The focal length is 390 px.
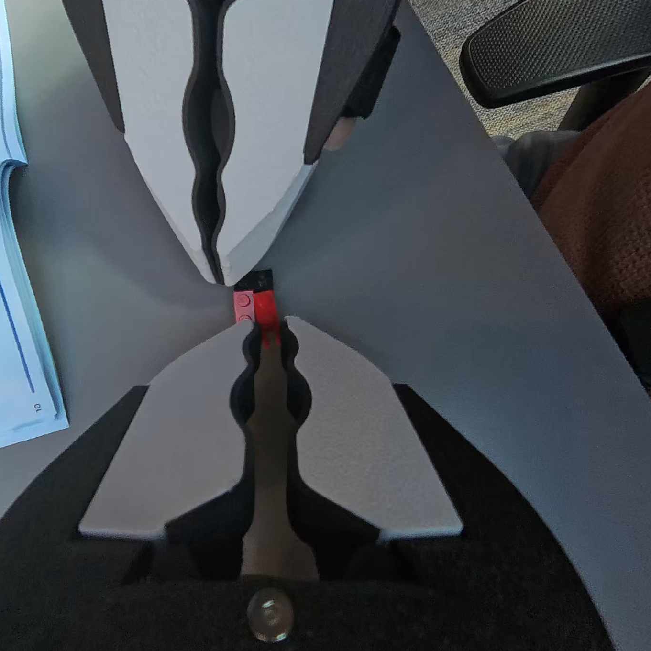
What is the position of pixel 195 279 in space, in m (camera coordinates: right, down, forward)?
(-0.058, -0.019, 0.161)

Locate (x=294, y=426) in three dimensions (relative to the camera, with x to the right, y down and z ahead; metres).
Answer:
(-0.014, 0.040, 0.147)

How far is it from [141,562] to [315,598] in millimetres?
28

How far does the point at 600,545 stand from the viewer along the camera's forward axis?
0.143 metres

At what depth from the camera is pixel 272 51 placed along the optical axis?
0.100 m

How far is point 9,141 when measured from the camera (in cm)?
17.0

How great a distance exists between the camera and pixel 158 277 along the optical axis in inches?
6.29

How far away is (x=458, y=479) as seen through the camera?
74 mm

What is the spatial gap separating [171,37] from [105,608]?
0.415 ft

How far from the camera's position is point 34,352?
0.137m

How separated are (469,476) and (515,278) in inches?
4.50

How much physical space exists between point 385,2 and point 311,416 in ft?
0.307

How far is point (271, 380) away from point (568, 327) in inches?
4.58

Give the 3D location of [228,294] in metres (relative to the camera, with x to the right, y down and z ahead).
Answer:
(-0.043, -0.012, 0.159)

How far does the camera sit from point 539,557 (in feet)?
0.205

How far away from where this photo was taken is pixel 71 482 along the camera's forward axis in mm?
63

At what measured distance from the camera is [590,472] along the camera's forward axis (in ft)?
0.490
